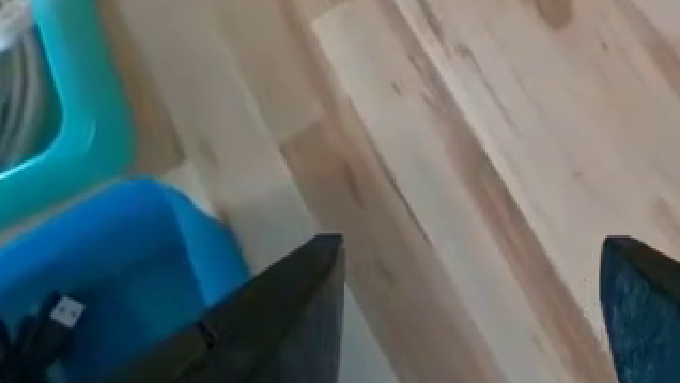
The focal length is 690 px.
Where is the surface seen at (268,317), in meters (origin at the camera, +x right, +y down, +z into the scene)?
(-0.008, 0.014, 0.078)

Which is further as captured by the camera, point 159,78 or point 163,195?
point 159,78

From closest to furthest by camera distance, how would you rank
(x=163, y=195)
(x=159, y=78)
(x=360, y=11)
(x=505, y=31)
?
(x=163, y=195), (x=505, y=31), (x=360, y=11), (x=159, y=78)

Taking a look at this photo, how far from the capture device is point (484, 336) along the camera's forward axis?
1.038ft

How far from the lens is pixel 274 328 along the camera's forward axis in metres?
0.08

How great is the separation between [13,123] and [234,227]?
12.6 centimetres

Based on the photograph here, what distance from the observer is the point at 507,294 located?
12.46 inches

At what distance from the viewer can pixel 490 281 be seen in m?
0.32

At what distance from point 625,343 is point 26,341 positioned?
334mm

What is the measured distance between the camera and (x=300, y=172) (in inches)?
14.02

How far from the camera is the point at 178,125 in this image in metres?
0.38

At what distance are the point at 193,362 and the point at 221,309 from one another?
13 mm

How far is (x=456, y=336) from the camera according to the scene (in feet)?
1.05

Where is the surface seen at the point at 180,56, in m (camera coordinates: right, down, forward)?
(-0.086, -0.074, 0.387)

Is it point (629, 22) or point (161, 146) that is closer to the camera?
point (629, 22)

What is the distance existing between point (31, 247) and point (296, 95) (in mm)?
141

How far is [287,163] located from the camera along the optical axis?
1.177ft
